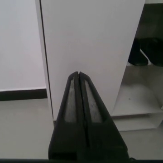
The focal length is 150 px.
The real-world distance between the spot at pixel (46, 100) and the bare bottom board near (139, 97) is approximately 46.5 cm.
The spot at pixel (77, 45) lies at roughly 37.8 cm from the camera.
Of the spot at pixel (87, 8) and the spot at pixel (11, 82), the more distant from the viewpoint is the spot at pixel (11, 82).
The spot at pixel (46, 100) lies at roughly 80.3 cm from the camera.
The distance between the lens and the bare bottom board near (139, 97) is 69.8 cm.
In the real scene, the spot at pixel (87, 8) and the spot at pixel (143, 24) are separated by 42.9 cm, point to point.
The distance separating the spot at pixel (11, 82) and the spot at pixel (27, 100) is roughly 13.4 cm.
